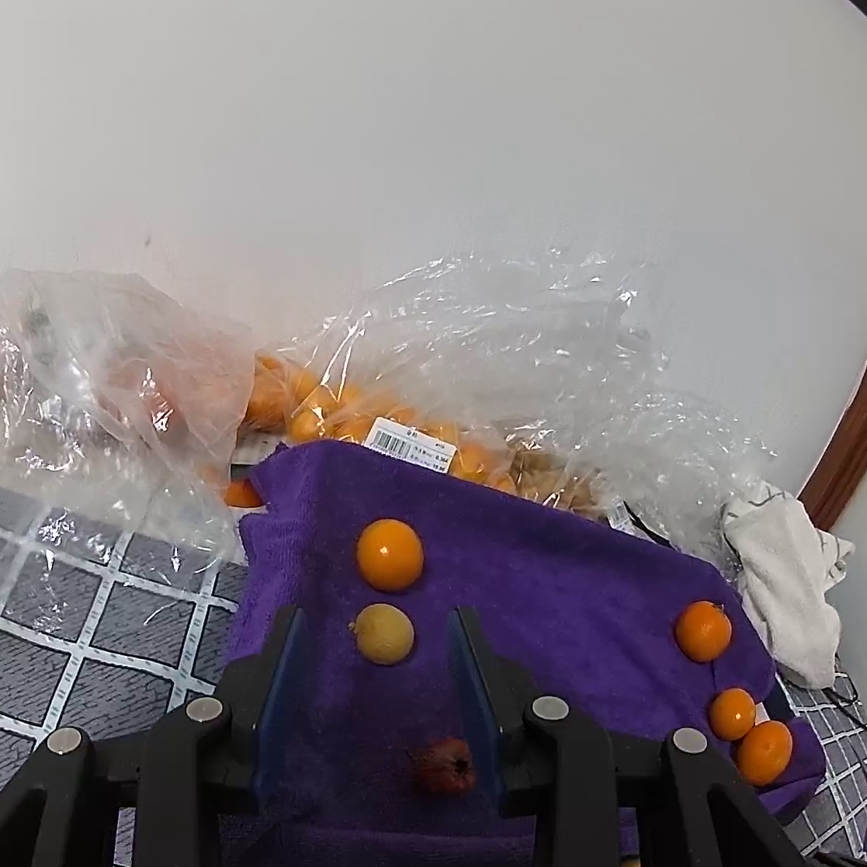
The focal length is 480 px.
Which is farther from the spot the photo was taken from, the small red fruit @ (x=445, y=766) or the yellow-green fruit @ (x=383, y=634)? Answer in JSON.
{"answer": "yellow-green fruit"}
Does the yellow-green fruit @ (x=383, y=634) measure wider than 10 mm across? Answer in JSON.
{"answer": true}
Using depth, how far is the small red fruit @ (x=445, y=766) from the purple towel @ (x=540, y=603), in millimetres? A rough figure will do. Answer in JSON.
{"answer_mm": 144}
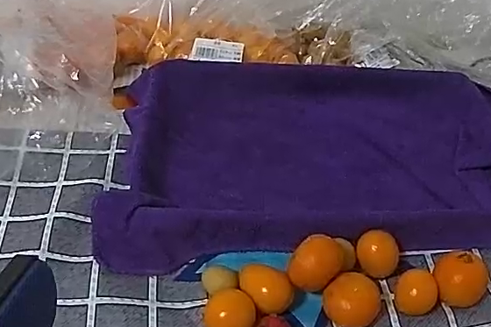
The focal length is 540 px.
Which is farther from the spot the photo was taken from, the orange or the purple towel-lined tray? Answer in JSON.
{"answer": "purple towel-lined tray"}
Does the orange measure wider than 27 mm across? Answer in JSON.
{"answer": true}
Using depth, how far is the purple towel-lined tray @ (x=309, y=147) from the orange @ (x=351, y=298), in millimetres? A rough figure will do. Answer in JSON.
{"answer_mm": 184}
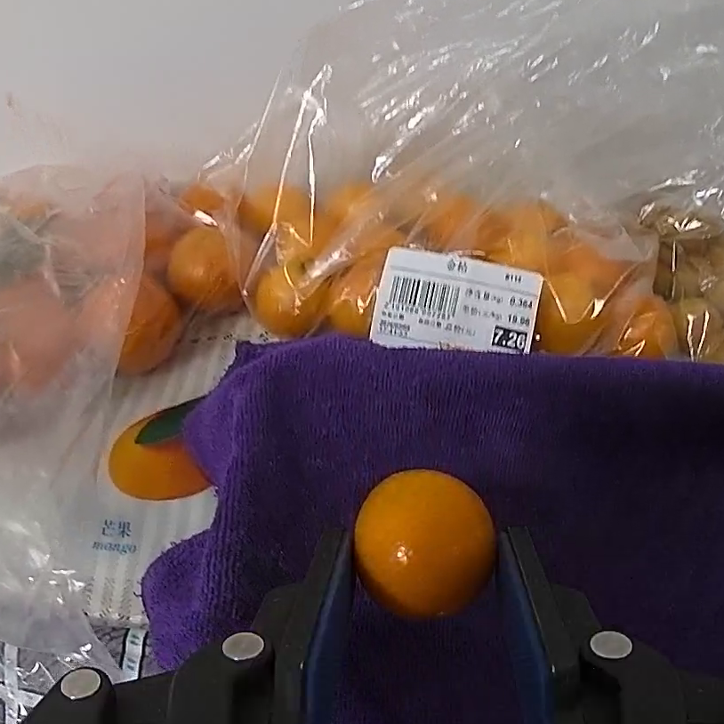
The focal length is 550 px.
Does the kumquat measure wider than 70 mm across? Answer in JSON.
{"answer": false}
